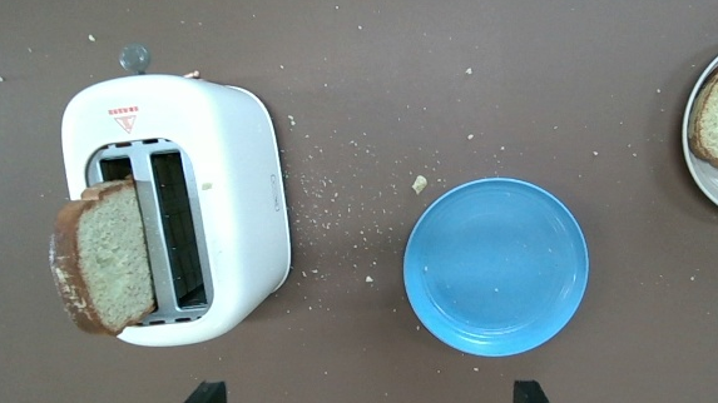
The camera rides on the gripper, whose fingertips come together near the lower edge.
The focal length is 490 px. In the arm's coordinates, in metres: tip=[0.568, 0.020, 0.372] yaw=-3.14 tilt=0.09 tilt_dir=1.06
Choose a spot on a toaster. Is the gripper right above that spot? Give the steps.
Toaster: pixel (236, 153)
Spot straight below the gripper: (408, 207)
Gap right in the image ≈ -0.139 m
Gap up in the image ≈ 0.070 m
Image right, in the arm's axes = (cos(yaw), sin(yaw)) = (cos(-3.14), sin(-3.14)) = (-1.000, -0.002)
Image up, in the arm's axes = (-sin(yaw), cos(yaw)) = (0.002, -1.000)
Move = gap right × image right + gap up × image up = -0.139 × (-1.000, -0.002) + 0.070 × (0.002, -1.000) = (0.139, -0.070) m
New position = tip + move = (0.568, 0.020) + (0.139, -0.070) = (0.707, -0.050) m
Length of the move = √(0.139² + (-0.070)²) = 0.156 m
Lined up (within 0.02 m)? 0.156 ≥ 0.02, so no
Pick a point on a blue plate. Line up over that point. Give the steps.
Blue plate: pixel (496, 265)
Spot straight below the gripper: (408, 207)
Gap right in the image ≈ 0.097 m
Gap up in the image ≈ -0.066 m
Image right, in the arm's axes = (cos(yaw), sin(yaw)) = (cos(-3.14), sin(-3.14)) = (-1.000, -0.002)
Image up, in the arm's axes = (-sin(yaw), cos(yaw)) = (0.002, -1.000)
Move = gap right × image right + gap up × image up = 0.097 × (-1.000, -0.002) + (-0.066) × (0.002, -1.000) = (-0.097, 0.066) m
New position = tip + move = (0.568, 0.020) + (-0.097, 0.066) = (0.471, 0.086) m
Length of the move = √((-0.097)² + 0.066²) = 0.117 m
Lined up to begin with (within 0.02 m)? 0.117 ≥ 0.02, so no
